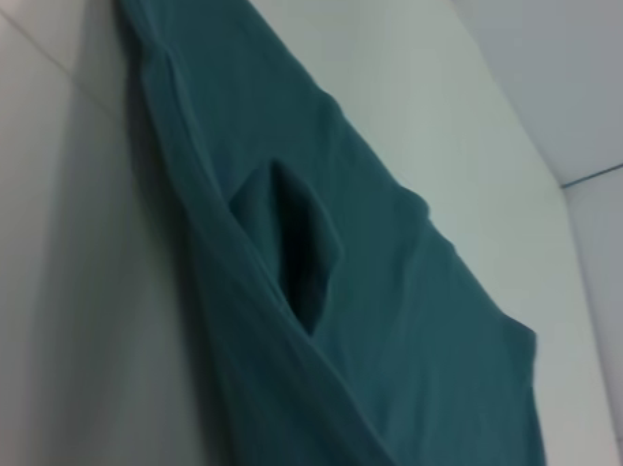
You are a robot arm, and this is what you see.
Q: Camera distance of the surface at (545, 424)? No need to be exact. Tell me briefly.
A: The camera is 736 mm from the surface at (545, 424).
Q: Is the surface at (340, 258) more in the foreground than the surface at (603, 111)? Return a boolean.
A: True
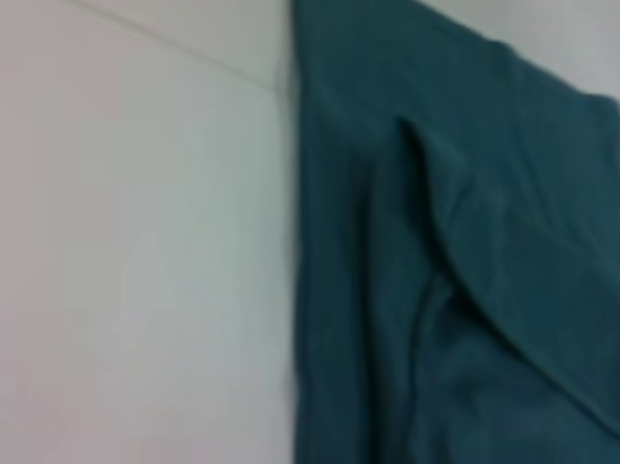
Q: Camera distance of the surface at (405, 180)? No need to be exact. Tell me briefly.
A: The camera is 277 mm from the surface at (405, 180).
Q: Is the surface at (106, 120) more in the foreground than the surface at (542, 191)? Return a boolean.
A: True
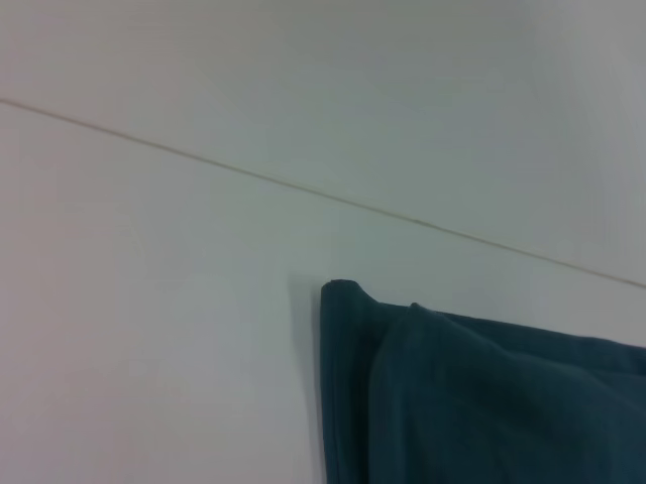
Q: Camera distance of the surface at (613, 412)? No need to be exact. Tell me briefly.
A: The camera is 283 mm from the surface at (613, 412).
Q: Is the surface at (158, 442) more in the foreground than the surface at (170, 290)? Return a boolean.
A: True
